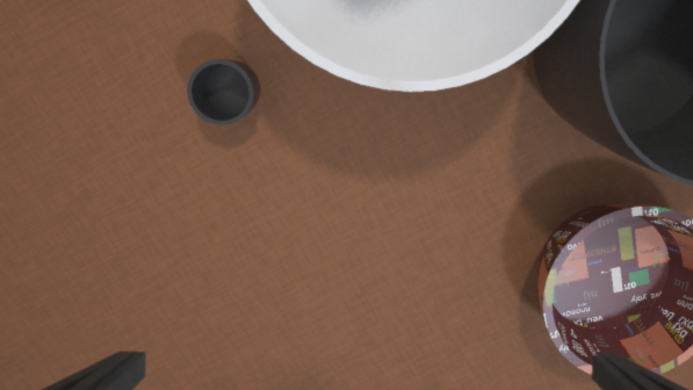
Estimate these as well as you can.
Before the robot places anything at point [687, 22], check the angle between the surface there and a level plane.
0°.
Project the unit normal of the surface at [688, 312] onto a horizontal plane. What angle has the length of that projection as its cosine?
15°.
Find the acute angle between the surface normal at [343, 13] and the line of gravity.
55°.
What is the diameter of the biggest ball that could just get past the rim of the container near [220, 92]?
3cm.
